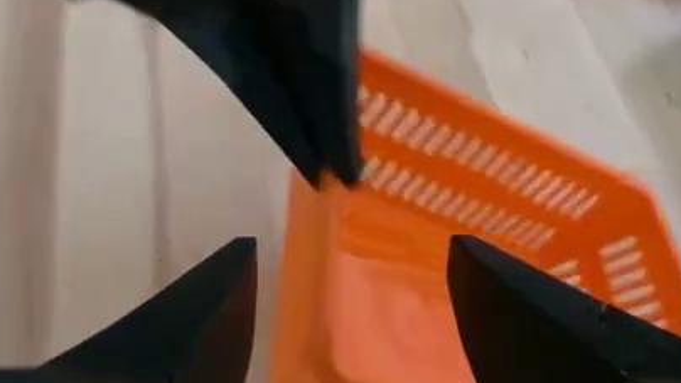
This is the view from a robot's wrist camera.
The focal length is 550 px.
From the camera's viewpoint, the closer of the spot at (484, 370) and the spot at (214, 147) is the spot at (484, 370).
Measured from the camera, the closer of the spot at (552, 181) and the spot at (66, 17) is the spot at (552, 181).
Of the spot at (380, 152) and the spot at (668, 378), the one in front from the camera's view is the spot at (668, 378).
Along the camera's viewing axis, the spot at (487, 350) is 92 mm out.
The straight-line distance between the spot at (380, 152) and the spot at (668, 378) is 154 mm.
The spot at (484, 370) and the spot at (552, 181) are 145 mm apart.
